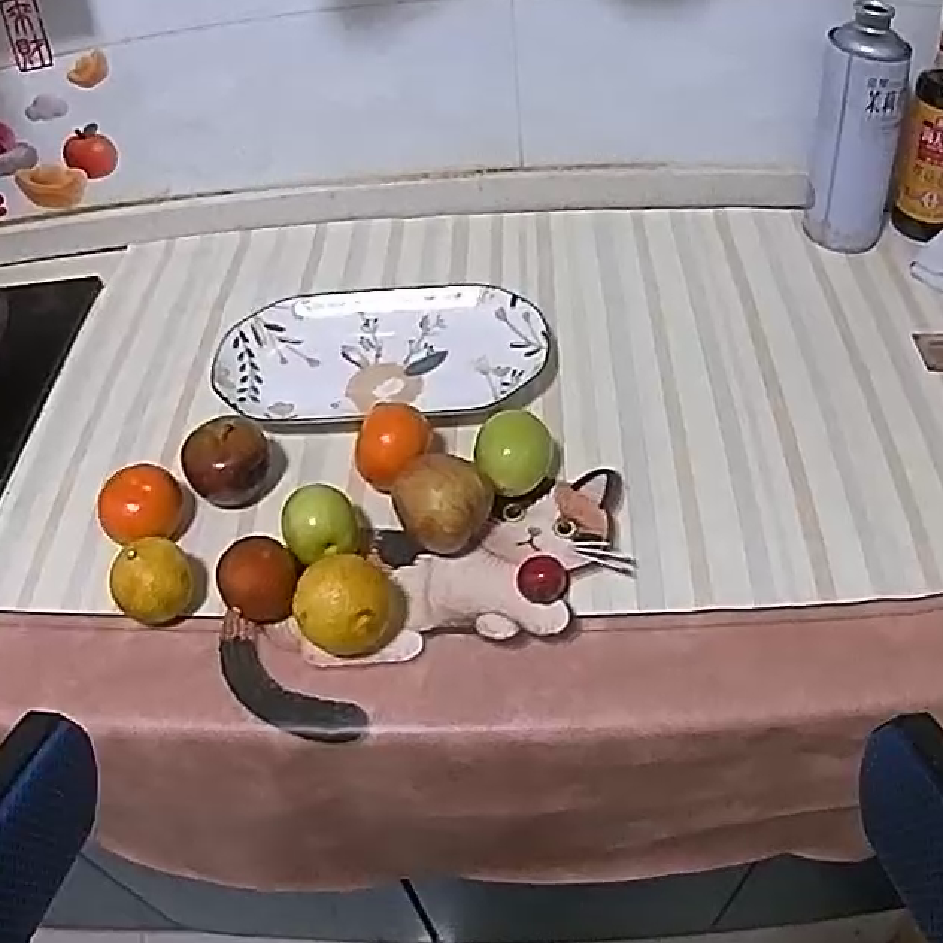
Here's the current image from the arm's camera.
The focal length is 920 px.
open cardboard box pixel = No open cardboard box in view.
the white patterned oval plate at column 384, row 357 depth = 0.766m.
